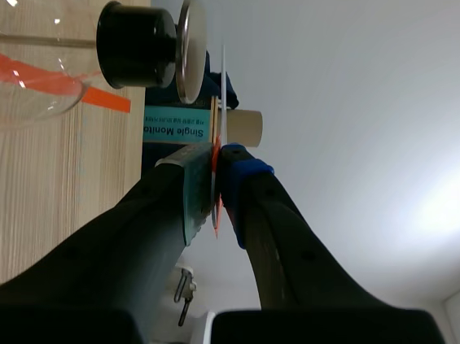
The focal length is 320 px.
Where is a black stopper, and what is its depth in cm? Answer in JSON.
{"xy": [134, 35], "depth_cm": 13.2}
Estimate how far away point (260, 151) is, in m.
1.33
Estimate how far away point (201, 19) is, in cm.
15.4
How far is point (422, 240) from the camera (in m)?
1.71
